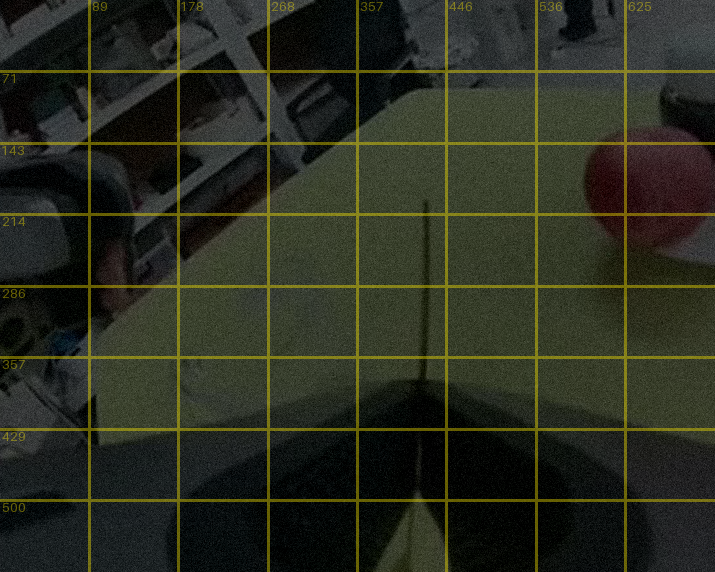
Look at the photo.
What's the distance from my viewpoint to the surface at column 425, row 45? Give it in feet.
6.1 feet

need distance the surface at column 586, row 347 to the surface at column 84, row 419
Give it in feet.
6.8 feet

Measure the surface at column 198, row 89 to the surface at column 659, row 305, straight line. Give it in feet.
7.1 feet

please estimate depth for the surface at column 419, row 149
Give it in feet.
1.4 feet

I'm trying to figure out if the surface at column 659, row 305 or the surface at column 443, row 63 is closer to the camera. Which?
the surface at column 659, row 305

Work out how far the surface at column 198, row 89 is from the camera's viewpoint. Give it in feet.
5.9 feet

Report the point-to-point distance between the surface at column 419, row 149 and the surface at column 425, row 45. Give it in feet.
6.1 feet

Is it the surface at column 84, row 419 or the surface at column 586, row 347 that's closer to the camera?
the surface at column 586, row 347

